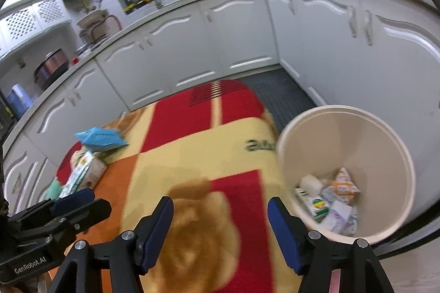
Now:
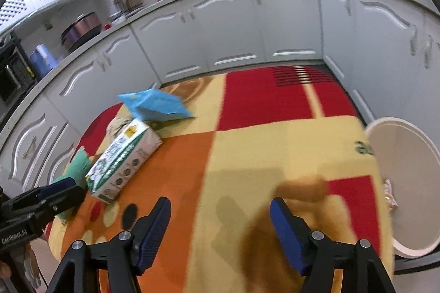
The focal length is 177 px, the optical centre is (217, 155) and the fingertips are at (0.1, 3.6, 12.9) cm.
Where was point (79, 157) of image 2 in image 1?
[54, 185]
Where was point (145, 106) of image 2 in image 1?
[88, 142]
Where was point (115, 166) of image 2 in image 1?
[75, 188]
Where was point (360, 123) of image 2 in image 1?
[262, 122]
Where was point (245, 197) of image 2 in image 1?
[151, 202]
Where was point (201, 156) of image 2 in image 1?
[128, 174]
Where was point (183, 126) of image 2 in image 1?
[120, 153]
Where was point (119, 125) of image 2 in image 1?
[78, 157]
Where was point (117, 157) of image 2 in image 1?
[76, 182]
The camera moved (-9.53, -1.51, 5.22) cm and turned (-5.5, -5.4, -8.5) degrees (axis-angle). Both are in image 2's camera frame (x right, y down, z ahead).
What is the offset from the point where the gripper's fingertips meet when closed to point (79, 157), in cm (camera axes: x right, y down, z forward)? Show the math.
In image 1: (54, 185)
Lens distortion: too large to triangulate
Estimated depth ≈ 22.9 cm
Right of the camera ≈ -23.1 cm
Down from the camera ≈ 0.4 cm
From the fingertips = (right, down, depth) - fingertips = (-23.1, 0.4, 22.9) - (0.1, 3.6, 12.9) = (-23.2, -3.2, 10.0) cm
Is that point where the fingertips would close? no
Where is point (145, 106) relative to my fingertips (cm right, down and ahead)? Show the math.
In image 1: (88, 142)
Lens distortion: too large to triangulate
Estimated depth ≈ 19.8 cm
Right of the camera ≈ -8.9 cm
Down from the camera ≈ -6.0 cm
From the fingertips = (right, down, depth) - fingertips = (-8.9, -6.0, 19.8) - (0.1, 3.6, 12.9) = (-9.0, -9.6, 6.9) cm
Is that point where the fingertips would close? no
